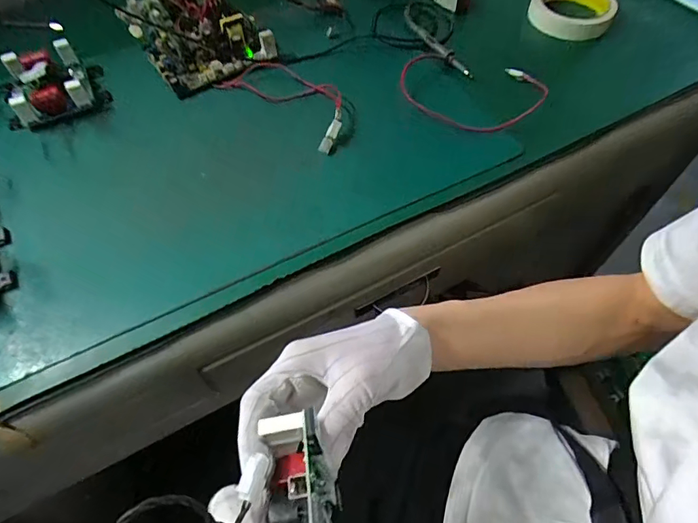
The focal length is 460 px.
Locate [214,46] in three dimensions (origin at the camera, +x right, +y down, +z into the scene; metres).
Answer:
(-0.150, -0.240, 0.511)

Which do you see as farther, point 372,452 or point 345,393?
point 372,452

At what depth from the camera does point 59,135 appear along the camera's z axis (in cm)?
45.9

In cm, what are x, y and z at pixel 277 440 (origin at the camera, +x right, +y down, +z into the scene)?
(-3.9, 9.8, 25.0)

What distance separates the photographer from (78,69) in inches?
19.89

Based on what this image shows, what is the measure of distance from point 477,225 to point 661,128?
0.258 m

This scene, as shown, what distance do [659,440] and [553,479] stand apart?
10.4 cm

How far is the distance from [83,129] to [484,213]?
0.418m

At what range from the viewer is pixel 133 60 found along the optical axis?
20.67 inches

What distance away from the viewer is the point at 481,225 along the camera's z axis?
1.512 feet

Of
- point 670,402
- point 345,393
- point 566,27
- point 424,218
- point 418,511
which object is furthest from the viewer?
point 566,27

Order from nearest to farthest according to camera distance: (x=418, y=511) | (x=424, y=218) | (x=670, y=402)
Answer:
(x=670, y=402)
(x=424, y=218)
(x=418, y=511)

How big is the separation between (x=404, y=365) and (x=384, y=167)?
0.359 m

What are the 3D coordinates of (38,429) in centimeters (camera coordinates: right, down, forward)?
(-22.9, 12.5, 33.9)

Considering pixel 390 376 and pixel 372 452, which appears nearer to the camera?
pixel 390 376

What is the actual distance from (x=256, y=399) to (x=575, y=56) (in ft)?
1.851

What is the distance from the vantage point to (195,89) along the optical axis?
49.9cm

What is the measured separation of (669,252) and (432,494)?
332 mm

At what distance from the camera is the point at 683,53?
0.575 m

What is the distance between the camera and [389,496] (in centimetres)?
48.7

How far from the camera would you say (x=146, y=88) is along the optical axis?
19.80 inches

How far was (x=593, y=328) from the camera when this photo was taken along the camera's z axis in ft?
1.238
